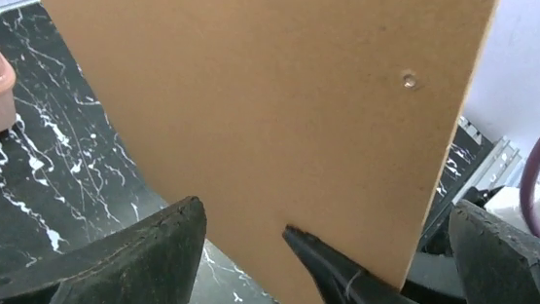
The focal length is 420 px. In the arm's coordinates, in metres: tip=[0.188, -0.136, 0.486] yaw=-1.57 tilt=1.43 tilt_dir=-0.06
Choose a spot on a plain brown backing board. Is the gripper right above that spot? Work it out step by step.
Plain brown backing board: pixel (252, 23)
Going straight down, the gripper lands at: (325, 202)
Gap right in the image: about -0.038 m
Gap up in the image: about 0.040 m
Image right, in the arm's axes = (cos(yaw), sin(yaw)) = (cos(-1.57), sin(-1.57)) = (0.001, -1.000)
Image up, in the arm's axes = (-sin(yaw), cos(yaw)) = (1.000, 0.001)
Move = gap right * image right + gap up * image up = -0.038 * (0.001, -1.000) + 0.040 * (1.000, 0.001) = (0.040, 0.038) m
Target = tip + move = (0.188, -0.136) + (0.040, 0.038) = (0.228, -0.098) m
Length of the move = sqrt(0.040^2 + 0.038^2) = 0.055 m
Lined up (within 0.02 m)? 0.055 >= 0.02, so no
